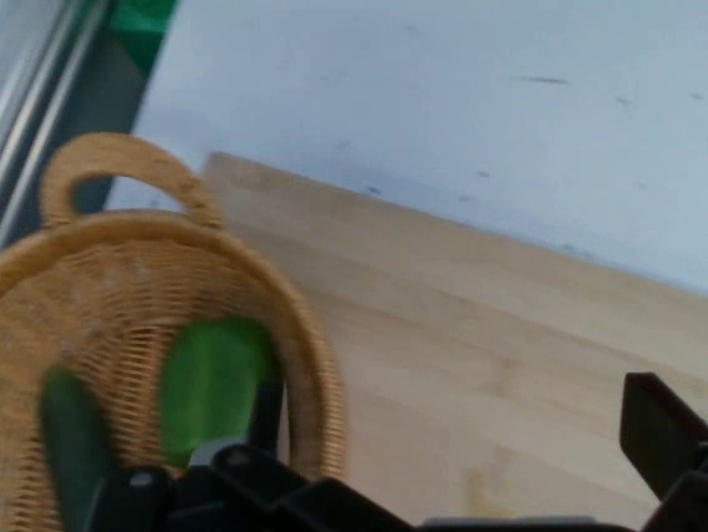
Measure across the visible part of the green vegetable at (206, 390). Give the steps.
Real size ~ 8.4 cm
Edge pixels: (172, 463), (242, 318)
Apparent size = sqrt((242 - 172)**2 + (463 - 318)**2) = 161 px
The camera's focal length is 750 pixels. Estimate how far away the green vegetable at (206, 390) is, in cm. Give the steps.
Distance from the camera = focal length * real size / apparent size = 750 * 8.4 / 161 = 39.1 cm
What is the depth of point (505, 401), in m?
0.414
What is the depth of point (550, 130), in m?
0.471
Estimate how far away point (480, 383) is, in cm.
42.1
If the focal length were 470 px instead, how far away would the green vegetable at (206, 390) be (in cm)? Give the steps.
Distance from the camera = focal length * real size / apparent size = 470 * 8.4 / 161 = 24.5 cm
